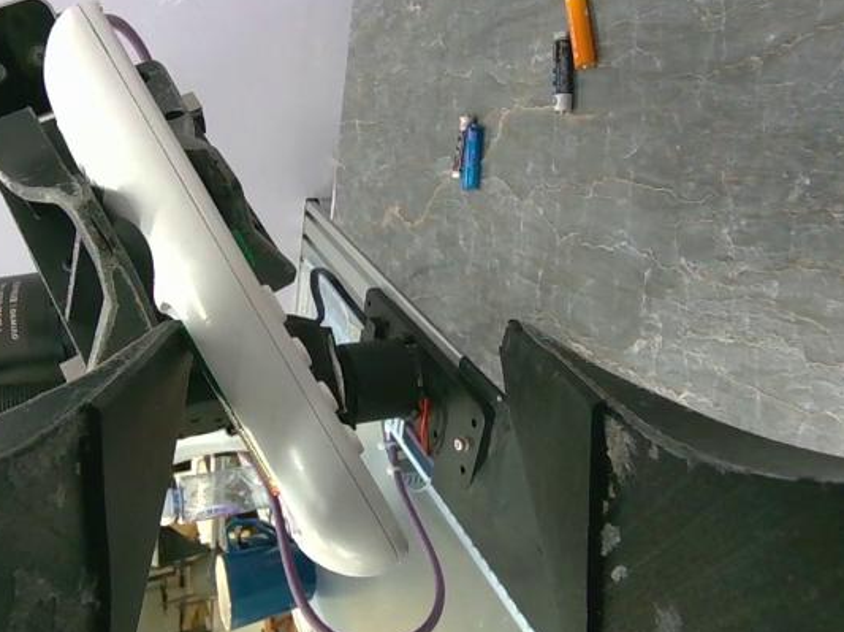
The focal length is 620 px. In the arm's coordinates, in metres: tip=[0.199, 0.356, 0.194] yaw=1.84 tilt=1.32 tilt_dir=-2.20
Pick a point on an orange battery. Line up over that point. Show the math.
Orange battery: pixel (577, 13)
Going straight down, the gripper lands at: (822, 300)
Offset right in the image ~ -0.111 m
Offset up in the image ~ 0.140 m
Image right, in the arm's axes = (cos(yaw), sin(yaw)) = (cos(1.84), sin(1.84)) = (-0.266, 0.964)
Image up, in the arm's axes = (-sin(yaw), cos(yaw)) = (-0.964, -0.266)
Move = offset right * image right + offset up * image up = -0.111 * (-0.266, 0.964) + 0.140 * (-0.964, -0.266) = (-0.105, -0.144) m
Goal = tip + move = (0.199, 0.356) + (-0.105, -0.144) = (0.094, 0.212) m
Distance to move = sqrt((-0.105)**2 + (-0.144)**2) = 0.178 m
Lined up already (within 0.02 m)? 0.178 >= 0.02, so no
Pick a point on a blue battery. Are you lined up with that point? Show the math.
Blue battery: pixel (475, 133)
Going straight down, the gripper lands at: (822, 300)
Offset right in the image ~ -0.210 m
Offset up in the image ~ 0.094 m
Image right, in the arm's axes = (cos(yaw), sin(yaw)) = (cos(1.84), sin(1.84)) = (-0.266, 0.964)
Image up, in the arm's axes = (-sin(yaw), cos(yaw)) = (-0.964, -0.266)
Move = offset right * image right + offset up * image up = -0.210 * (-0.266, 0.964) + 0.094 * (-0.964, -0.266) = (-0.035, -0.227) m
Goal = tip + move = (0.199, 0.356) + (-0.035, -0.227) = (0.164, 0.129) m
Distance to move = sqrt((-0.035)**2 + (-0.227)**2) = 0.230 m
Lined up (within 0.02 m)? 0.230 >= 0.02, so no
